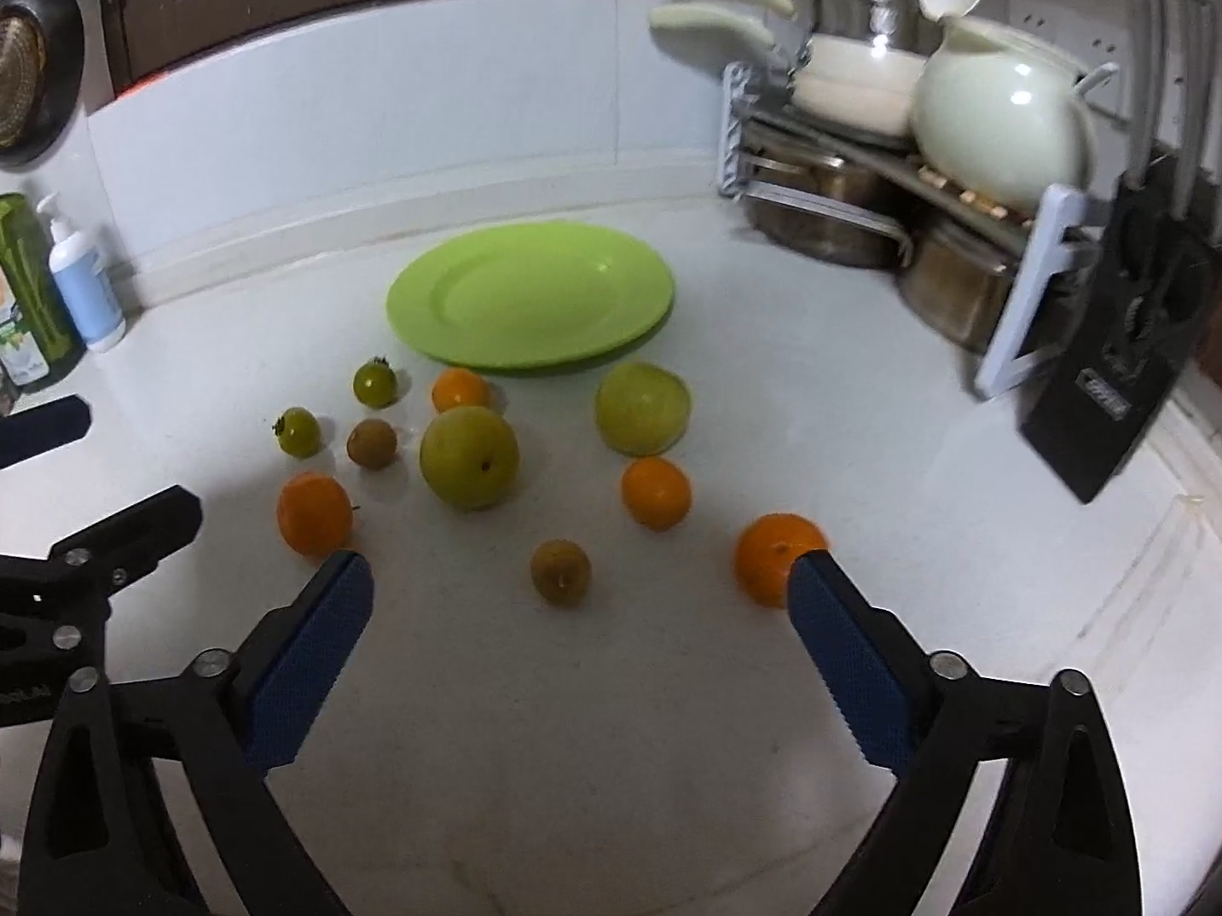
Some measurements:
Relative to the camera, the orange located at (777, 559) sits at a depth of 0.19 meters.
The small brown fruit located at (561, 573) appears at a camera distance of 0.20 meters.
